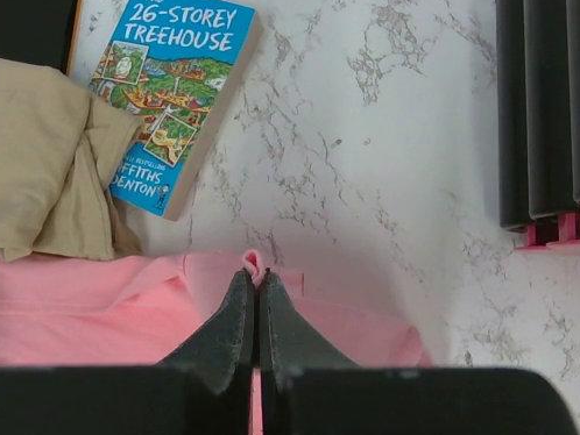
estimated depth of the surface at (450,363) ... 0.36 m
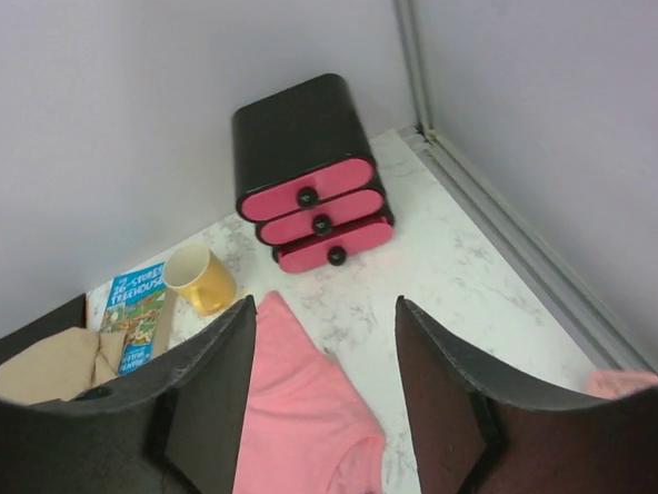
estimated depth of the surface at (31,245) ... 0.71 m
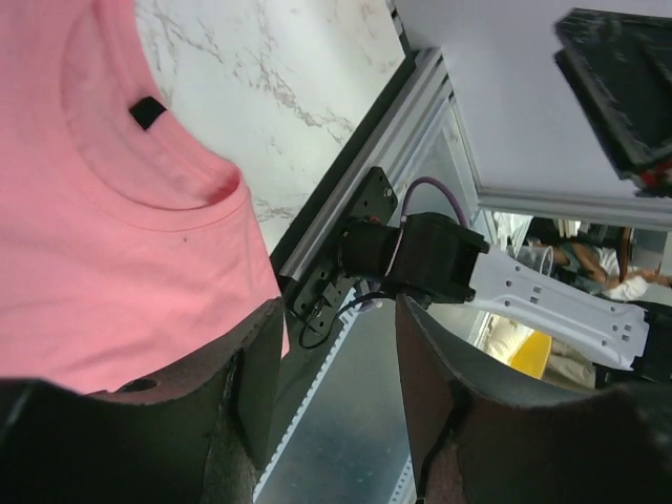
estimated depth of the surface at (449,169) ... 0.64 m
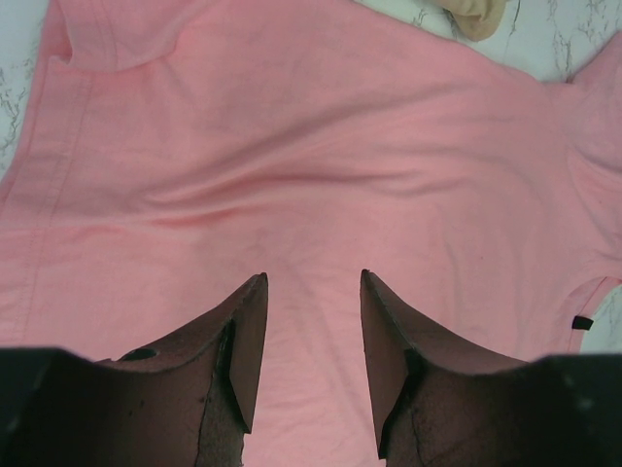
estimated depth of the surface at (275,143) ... 0.28 m
